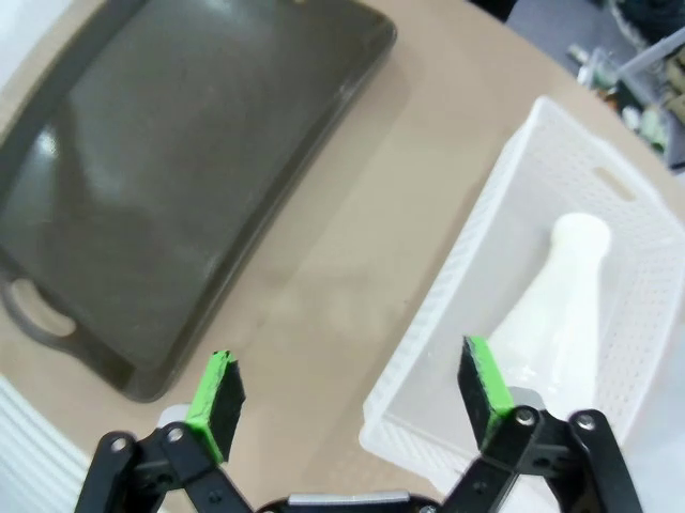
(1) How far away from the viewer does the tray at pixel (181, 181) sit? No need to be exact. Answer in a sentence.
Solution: The tray at pixel (181, 181) appears at a camera distance of 29 centimetres.
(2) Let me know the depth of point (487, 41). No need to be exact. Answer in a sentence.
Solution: The distance between the lens and point (487, 41) is 34 centimetres.
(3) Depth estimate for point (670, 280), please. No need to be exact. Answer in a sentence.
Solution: The depth of point (670, 280) is 27 centimetres.
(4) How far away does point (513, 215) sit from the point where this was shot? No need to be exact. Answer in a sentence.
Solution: The camera sees point (513, 215) at a depth of 32 centimetres.
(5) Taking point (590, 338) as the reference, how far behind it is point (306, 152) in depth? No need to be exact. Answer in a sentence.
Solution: Compared with point (590, 338), point (306, 152) is farther from the lens by 5 centimetres.
